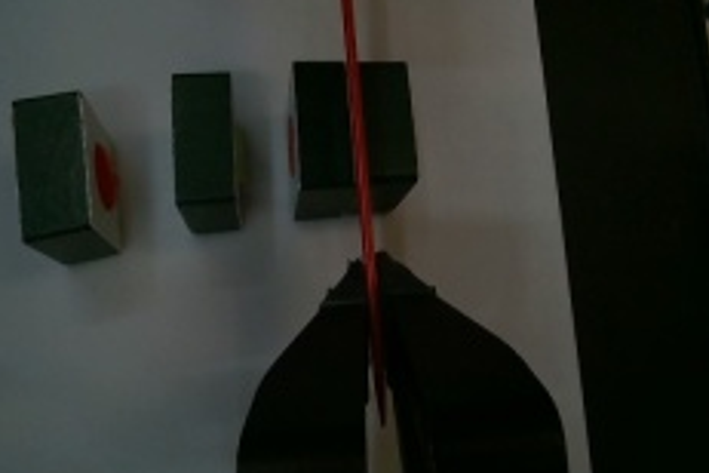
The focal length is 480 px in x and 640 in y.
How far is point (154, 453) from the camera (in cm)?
16.1
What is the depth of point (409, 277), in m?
0.126
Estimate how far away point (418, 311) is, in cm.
10.7
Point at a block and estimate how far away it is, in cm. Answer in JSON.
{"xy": [65, 164], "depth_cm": 13.9}
